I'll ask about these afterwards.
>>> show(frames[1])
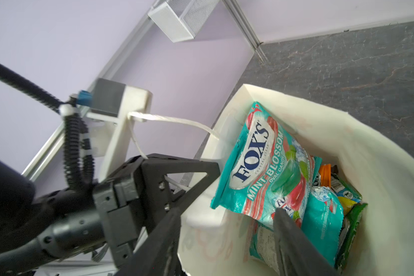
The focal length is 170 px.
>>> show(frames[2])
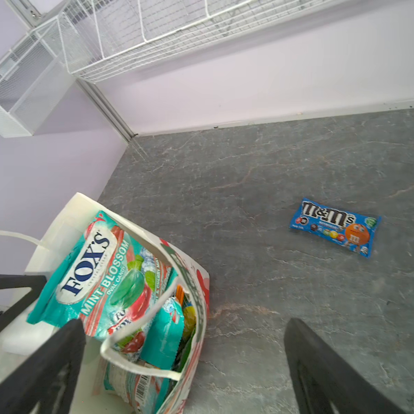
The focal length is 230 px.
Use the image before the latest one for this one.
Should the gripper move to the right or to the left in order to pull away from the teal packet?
Left.
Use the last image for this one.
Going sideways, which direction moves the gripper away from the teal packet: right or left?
Right.
